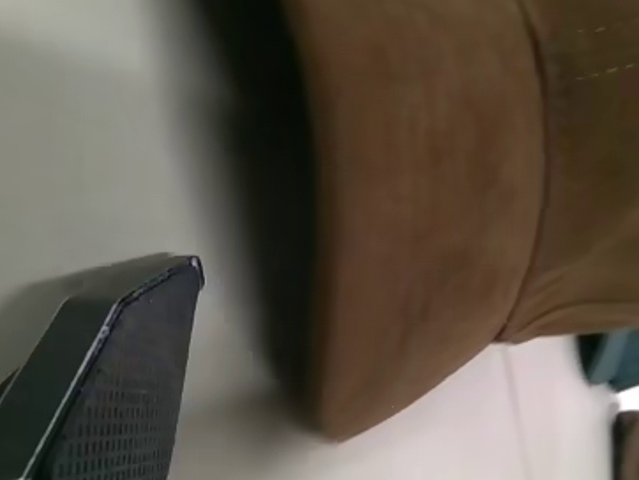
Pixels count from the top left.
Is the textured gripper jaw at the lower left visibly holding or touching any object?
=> No, the textured jaw does not appear to be holding or touching any object.
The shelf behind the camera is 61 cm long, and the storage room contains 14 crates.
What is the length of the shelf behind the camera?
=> The shelf behind the camera is 61 cm long.
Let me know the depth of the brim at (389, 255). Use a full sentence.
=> The scene depth at the brim at (389, 255) is 11.4 cm.
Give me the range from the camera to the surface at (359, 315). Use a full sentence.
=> Looking through the camera, the surface at (359, 315) is about 11.3 cm away.
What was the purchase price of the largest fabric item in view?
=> The photo cannot show this.
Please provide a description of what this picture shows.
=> A close view shows a brown fabric item resembling a cap, with a curved brim and stitched seams, over a pale surface, with a black textured gripper jaw at the lower left.
